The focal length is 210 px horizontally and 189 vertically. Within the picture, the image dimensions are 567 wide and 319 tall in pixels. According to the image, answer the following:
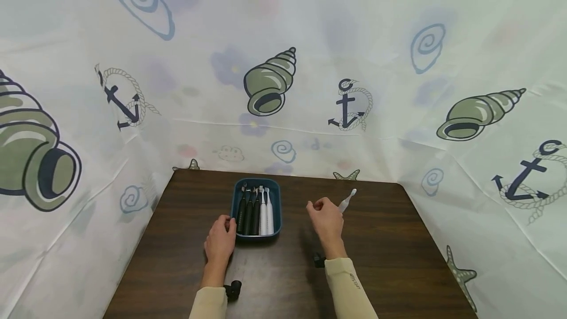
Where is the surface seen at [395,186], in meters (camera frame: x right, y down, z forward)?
(0.505, 0.142, 1.020)

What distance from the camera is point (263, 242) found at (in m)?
0.696

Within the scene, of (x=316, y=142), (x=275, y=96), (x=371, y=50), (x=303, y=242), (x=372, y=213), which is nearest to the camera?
(x=371, y=50)

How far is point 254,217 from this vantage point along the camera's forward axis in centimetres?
70.5

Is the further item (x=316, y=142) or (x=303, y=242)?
(x=316, y=142)

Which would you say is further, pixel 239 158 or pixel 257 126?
pixel 239 158

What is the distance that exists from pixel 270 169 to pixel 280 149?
0.444 ft

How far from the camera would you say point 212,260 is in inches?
21.11

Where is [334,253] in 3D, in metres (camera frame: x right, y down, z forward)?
(0.107, 0.249, 0.514)

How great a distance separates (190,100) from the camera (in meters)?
0.649

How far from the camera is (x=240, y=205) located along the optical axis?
0.737m

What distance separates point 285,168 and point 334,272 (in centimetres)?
50.6

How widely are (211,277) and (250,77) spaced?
0.577m

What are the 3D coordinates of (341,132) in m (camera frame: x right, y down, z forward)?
(0.184, -0.108, 0.760)

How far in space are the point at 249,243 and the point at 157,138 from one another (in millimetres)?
485

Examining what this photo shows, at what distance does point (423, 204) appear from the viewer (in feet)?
2.844

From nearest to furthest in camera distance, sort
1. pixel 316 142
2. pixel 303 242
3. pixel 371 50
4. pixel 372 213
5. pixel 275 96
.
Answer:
pixel 371 50
pixel 275 96
pixel 303 242
pixel 316 142
pixel 372 213

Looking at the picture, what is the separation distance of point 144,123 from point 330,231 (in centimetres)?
63.0

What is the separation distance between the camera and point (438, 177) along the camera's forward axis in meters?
0.805

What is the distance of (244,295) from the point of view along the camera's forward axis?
1.920ft

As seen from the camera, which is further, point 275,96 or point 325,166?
point 325,166

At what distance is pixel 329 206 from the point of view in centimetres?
60.0

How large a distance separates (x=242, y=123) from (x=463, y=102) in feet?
2.427
